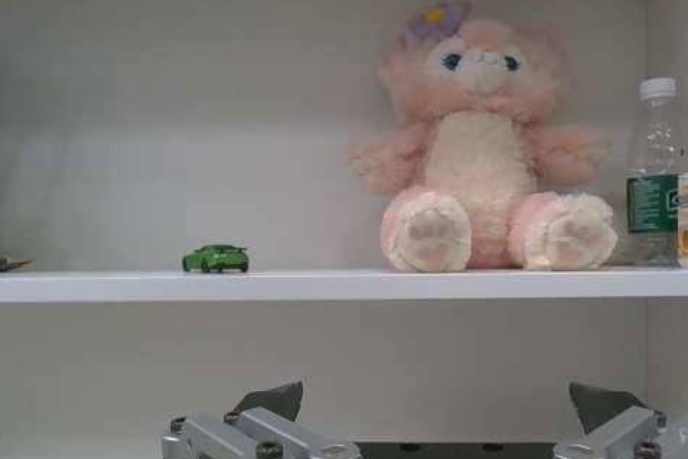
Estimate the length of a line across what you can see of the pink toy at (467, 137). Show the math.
Actual span ≈ 21.3 cm
Edges: (375, 138), (601, 136)
Span in pixels = sqrt((601 - 375)^2 + (138 - 136)^2) = 226 px
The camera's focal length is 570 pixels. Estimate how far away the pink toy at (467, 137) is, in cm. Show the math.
Depth = focal length * actual span / span in pixels = 570 * 21.3 / 226 = 53.7 cm
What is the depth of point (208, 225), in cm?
65.2
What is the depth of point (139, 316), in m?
0.655
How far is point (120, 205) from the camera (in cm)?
65.2
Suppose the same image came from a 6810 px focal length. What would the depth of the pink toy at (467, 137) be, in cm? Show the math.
Depth = focal length * actual span / span in pixels = 6810 * 21.3 / 226 = 641.8 cm
